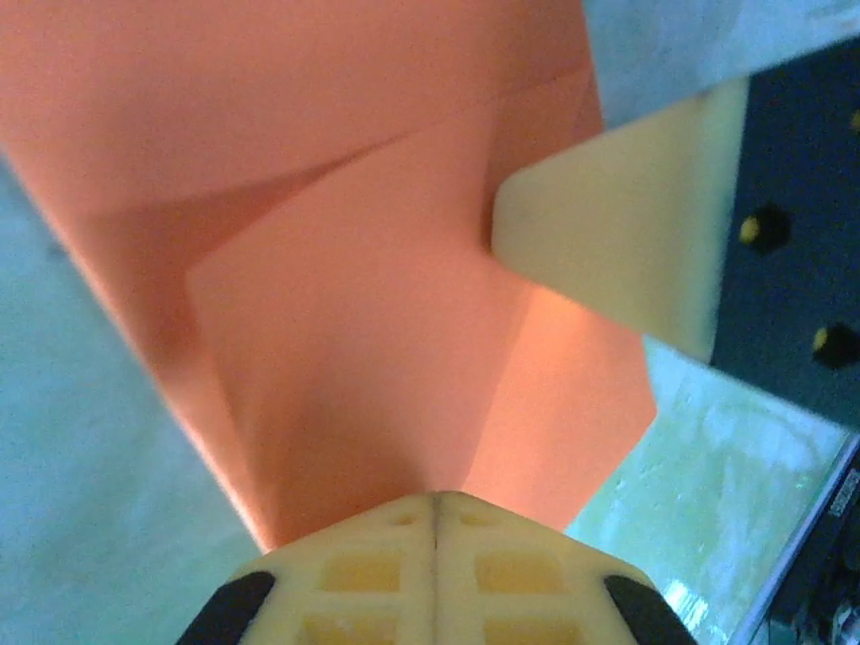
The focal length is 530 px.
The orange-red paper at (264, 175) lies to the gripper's left.
